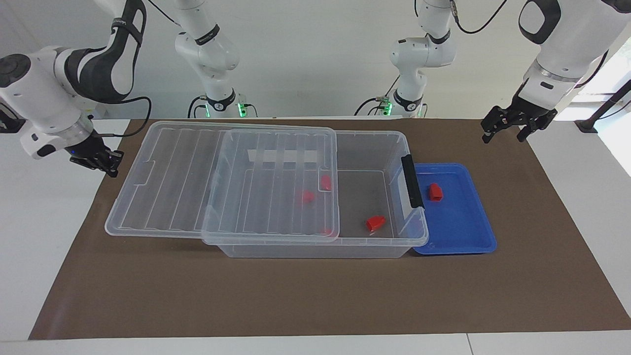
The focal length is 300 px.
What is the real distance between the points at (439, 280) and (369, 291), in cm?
20.8
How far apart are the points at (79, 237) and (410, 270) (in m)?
1.006
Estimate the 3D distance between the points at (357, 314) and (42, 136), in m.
0.839
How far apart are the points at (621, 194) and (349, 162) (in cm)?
96.6
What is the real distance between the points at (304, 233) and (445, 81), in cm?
158.2
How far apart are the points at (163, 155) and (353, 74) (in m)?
1.276
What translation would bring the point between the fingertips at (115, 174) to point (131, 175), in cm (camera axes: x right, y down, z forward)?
4.6, 0.1, -0.1
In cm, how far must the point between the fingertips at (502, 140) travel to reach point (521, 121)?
8.8
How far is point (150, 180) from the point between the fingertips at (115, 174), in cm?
9.6
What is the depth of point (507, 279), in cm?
88.0
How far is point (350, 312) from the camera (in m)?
0.820
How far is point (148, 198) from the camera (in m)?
0.807
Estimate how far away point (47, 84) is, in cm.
56.4
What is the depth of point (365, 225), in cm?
96.4
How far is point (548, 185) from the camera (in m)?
1.081
